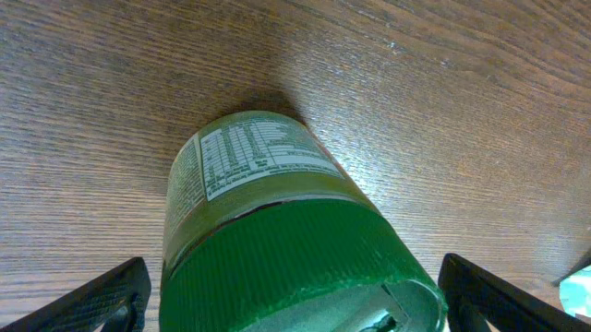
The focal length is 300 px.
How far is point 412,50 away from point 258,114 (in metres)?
0.07

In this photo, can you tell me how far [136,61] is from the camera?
0.10 metres

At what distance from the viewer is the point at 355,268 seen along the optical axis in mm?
58

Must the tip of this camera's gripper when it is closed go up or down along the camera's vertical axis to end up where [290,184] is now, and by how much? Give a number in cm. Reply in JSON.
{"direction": "up", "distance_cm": 2.9}

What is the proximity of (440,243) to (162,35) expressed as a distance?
0.675 ft

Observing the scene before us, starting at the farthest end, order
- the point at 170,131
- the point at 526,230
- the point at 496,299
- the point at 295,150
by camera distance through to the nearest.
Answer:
the point at 526,230, the point at 170,131, the point at 295,150, the point at 496,299

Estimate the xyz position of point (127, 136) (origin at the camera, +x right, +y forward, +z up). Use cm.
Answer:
(-6.2, 10.9, 1.1)

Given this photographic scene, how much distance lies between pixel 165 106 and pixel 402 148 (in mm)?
111

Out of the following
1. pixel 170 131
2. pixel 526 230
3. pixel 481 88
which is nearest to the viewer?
pixel 170 131

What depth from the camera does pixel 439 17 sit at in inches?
4.83

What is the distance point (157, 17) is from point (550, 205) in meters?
0.29

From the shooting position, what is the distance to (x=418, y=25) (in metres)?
0.12

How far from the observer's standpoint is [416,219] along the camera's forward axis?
186 millimetres

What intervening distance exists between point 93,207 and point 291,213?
0.309ft

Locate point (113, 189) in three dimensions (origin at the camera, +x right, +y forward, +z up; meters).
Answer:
(-0.072, 0.117, -0.009)

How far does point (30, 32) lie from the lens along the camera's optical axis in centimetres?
8.6

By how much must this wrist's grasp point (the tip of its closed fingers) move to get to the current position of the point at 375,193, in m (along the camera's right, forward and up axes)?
(0.044, 0.068, 0.019)

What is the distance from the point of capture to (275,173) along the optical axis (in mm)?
79

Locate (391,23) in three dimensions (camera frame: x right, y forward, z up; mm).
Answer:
(37, 118, 57)

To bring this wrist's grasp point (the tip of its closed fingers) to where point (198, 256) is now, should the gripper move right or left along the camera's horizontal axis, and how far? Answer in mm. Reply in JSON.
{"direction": "left", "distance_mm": 21}

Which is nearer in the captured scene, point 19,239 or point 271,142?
point 271,142

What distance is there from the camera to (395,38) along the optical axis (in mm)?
122

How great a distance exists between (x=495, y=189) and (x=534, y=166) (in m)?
0.03

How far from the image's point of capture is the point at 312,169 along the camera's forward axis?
3.33 inches

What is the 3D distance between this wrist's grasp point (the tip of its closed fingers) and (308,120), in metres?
0.06

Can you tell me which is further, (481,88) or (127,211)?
(481,88)

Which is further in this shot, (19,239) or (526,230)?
(526,230)
